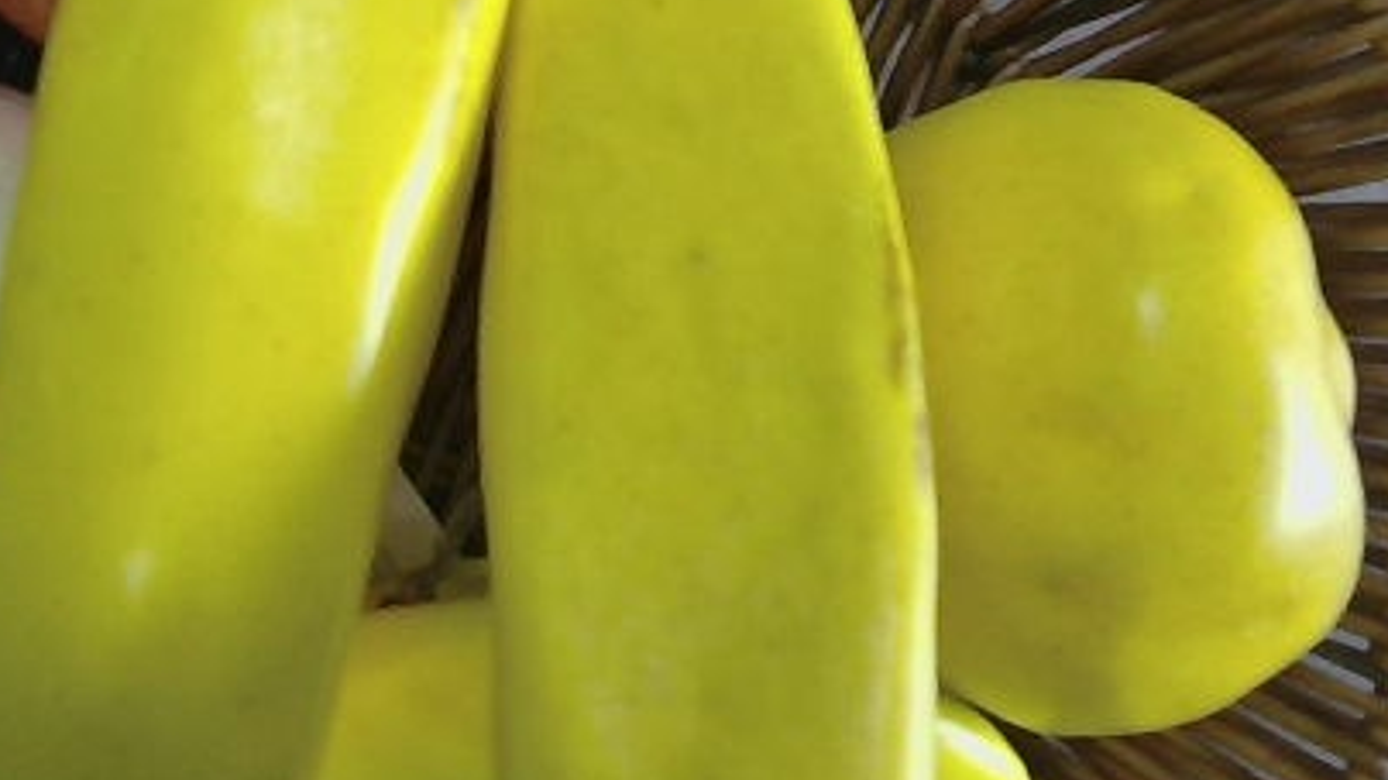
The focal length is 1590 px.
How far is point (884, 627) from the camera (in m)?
0.097
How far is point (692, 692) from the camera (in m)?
0.095
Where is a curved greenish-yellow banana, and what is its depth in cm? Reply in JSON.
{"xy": [273, 46], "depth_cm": 10.6}
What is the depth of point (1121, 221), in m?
0.174
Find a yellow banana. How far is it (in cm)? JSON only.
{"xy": [706, 482], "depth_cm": 9.8}
